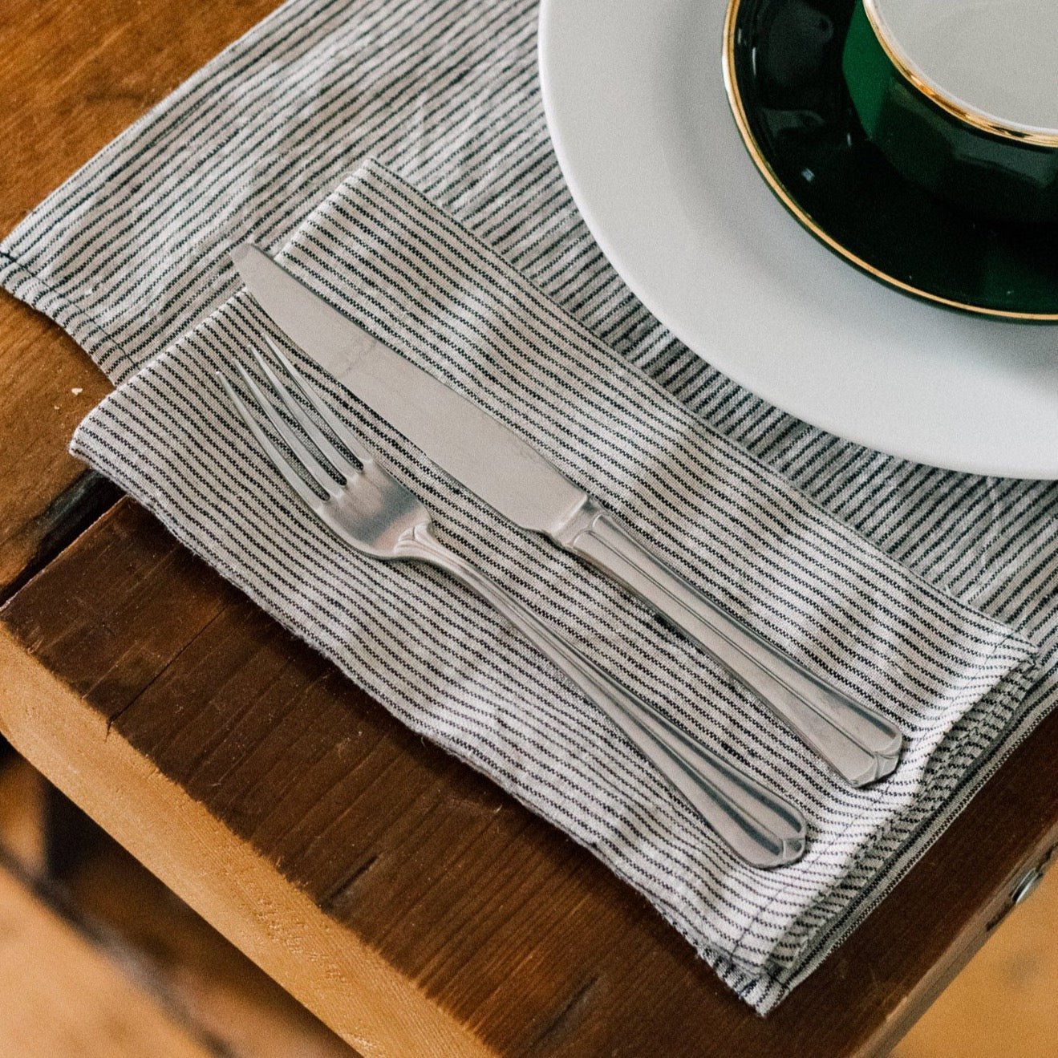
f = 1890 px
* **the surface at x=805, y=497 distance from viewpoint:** 0.50 m.
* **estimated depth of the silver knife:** 0.49 m.
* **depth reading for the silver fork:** 0.49 m.
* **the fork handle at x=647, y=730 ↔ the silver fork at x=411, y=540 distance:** 0.08 m.
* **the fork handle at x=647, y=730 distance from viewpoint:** 0.47 m.
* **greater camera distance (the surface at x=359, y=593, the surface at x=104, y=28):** The surface at x=104, y=28.
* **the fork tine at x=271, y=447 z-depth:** 0.50 m.
